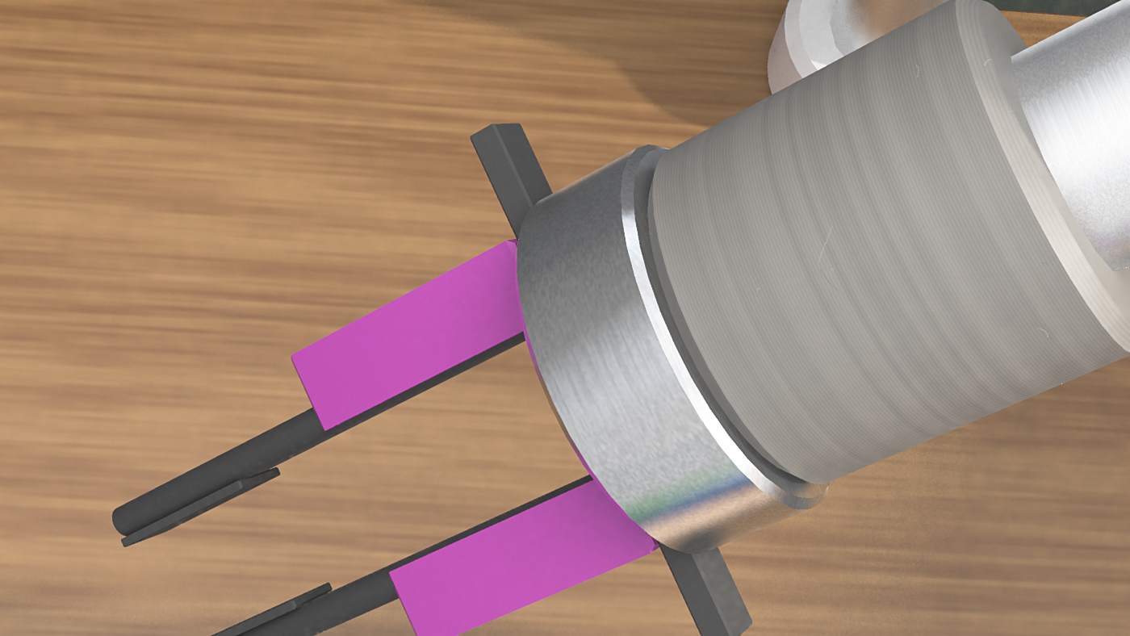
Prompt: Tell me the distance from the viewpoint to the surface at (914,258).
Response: Roughly 27.3 cm from the viewpoint.

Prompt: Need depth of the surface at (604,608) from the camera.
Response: Roughly 52.7 cm.

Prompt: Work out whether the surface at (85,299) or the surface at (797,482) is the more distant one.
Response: I'd go with the surface at (85,299).

